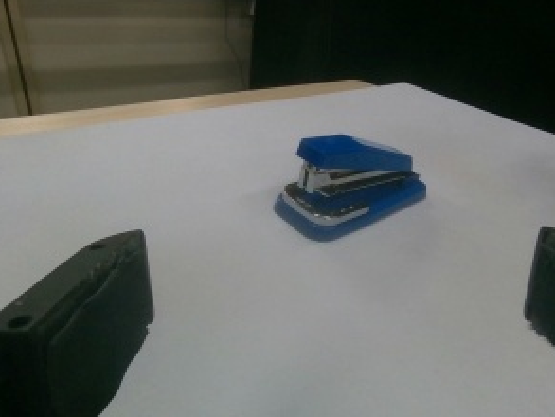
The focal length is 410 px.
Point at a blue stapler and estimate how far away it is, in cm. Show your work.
Position in the image: (357, 184)
Endpoints: (321, 137), (363, 224)
Size in the image = sqrt((363 - 321)**2 + (224 - 137)**2) = 97 px
Real size ~ 7.0 cm
Distance = focal length * real size / size in the image = 410 * 7.0 / 97 = 29.6 cm
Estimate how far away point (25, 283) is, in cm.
21.3
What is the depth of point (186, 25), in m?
1.574
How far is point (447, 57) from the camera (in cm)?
103.6
